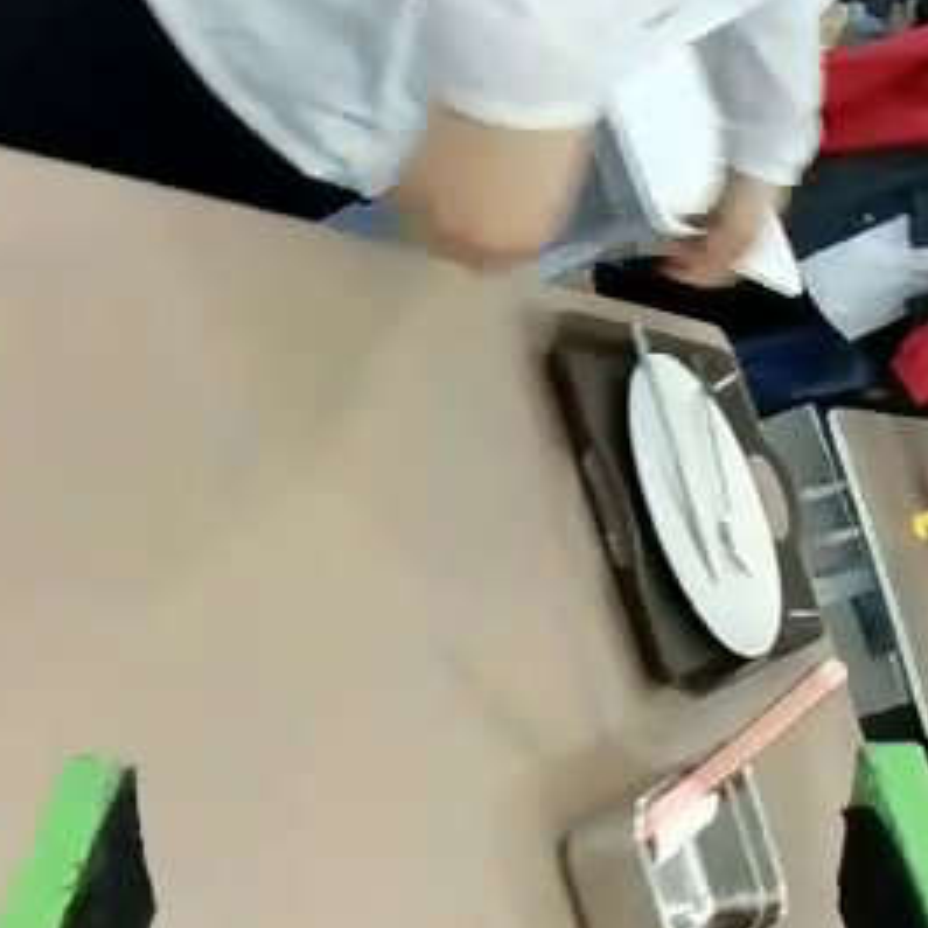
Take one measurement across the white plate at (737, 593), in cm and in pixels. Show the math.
True size ≈ 25.1 cm
Edges: (650, 357), (759, 656)
Size in the image = √((759 - 650)² + (656 - 357)²) = 318 px
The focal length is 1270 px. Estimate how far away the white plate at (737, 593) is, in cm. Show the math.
Distance = focal length · true size / size in the image = 1270 · 25.1 / 318 = 100.2 cm
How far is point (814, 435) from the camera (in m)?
2.10
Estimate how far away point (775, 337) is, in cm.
216.9
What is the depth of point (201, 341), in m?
0.57
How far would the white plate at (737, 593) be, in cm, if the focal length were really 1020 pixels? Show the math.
Distance = focal length · true size / size in the image = 1020 · 25.1 / 318 = 80.5 cm
